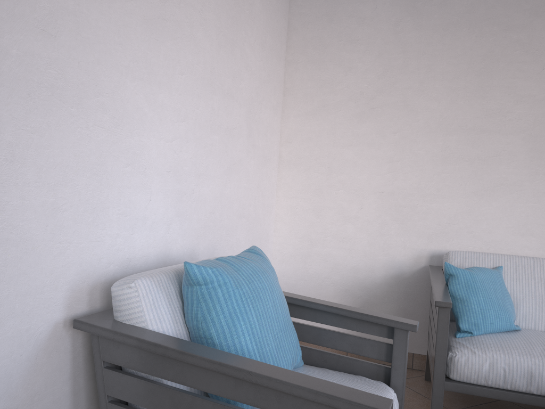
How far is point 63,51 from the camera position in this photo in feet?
3.88

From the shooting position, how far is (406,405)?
2.37 m

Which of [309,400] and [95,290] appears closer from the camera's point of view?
[309,400]

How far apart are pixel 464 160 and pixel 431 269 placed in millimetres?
681

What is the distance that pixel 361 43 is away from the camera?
9.73 feet

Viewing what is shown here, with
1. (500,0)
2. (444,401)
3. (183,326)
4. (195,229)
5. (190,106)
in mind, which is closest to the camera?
(183,326)

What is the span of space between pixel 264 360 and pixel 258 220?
1.51m

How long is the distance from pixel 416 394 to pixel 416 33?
208cm

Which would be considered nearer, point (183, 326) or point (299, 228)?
point (183, 326)

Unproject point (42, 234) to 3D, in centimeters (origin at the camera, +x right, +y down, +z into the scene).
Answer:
(-56, 7, 116)

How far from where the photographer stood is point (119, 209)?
1457mm

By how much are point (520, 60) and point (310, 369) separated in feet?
7.18

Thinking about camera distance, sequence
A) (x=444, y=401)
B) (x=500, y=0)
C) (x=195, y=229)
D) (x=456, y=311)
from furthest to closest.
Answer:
(x=500, y=0), (x=444, y=401), (x=456, y=311), (x=195, y=229)

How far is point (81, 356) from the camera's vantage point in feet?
4.38

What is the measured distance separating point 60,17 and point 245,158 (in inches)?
55.6

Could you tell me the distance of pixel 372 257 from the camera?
2.95 m

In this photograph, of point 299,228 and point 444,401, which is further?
point 299,228

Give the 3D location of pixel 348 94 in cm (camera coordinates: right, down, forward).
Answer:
(48, -70, 299)

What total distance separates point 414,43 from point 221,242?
1719 millimetres

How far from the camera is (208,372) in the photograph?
3.59 ft

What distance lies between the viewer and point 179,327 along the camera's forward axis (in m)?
1.31

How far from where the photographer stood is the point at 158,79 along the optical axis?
5.32 ft

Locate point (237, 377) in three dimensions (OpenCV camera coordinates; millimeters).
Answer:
(-79, 385, 1048)
